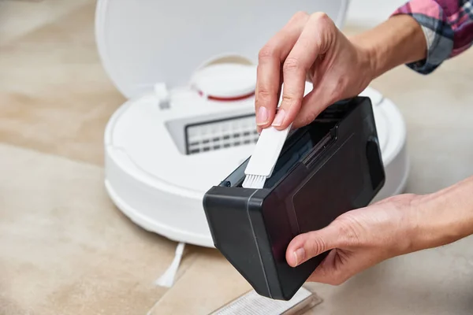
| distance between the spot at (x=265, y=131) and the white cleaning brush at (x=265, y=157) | 1.4 inches |
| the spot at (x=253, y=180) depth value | 25.0 inches |
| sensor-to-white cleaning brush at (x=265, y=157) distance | 25.5 inches |
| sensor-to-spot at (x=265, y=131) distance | 26.7 inches |
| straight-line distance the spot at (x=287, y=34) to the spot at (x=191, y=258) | 9.1 inches |
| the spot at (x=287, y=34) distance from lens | 29.1 inches |
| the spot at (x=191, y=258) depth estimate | 32.7 inches |
